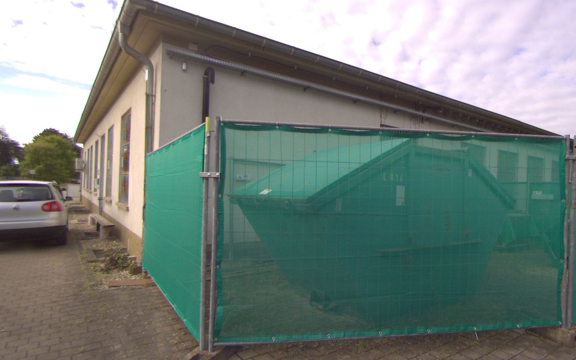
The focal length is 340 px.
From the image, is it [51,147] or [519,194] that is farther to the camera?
[51,147]

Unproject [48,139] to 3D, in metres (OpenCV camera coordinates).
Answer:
(-47.07, -7.56, 70.25)

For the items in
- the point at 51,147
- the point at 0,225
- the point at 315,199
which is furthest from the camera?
the point at 51,147

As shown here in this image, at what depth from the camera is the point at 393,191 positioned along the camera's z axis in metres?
3.25

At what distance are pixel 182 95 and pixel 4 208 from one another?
4.73 metres

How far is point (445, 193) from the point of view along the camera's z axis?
10.5ft

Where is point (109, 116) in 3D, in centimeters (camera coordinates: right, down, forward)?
(-560, -191, 1114)

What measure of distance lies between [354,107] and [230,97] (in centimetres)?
326

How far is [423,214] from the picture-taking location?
326cm

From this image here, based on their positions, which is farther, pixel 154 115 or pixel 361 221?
pixel 154 115

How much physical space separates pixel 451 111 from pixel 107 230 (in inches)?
434

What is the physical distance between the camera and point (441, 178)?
3235 millimetres

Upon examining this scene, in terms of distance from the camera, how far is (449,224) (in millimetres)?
3203

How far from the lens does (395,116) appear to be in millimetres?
9017

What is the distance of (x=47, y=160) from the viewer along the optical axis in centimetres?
6807

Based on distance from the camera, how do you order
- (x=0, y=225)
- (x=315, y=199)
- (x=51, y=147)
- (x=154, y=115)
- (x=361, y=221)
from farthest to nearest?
(x=51, y=147)
(x=0, y=225)
(x=154, y=115)
(x=361, y=221)
(x=315, y=199)

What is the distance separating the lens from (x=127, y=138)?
26.3ft

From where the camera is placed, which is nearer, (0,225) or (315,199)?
(315,199)

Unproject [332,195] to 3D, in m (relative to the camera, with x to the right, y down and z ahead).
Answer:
(0.40, 0.14, 3.03)

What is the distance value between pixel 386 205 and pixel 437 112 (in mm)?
8073

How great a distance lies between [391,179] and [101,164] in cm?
1401

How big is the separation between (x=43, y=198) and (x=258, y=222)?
713 centimetres

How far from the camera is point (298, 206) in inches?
117
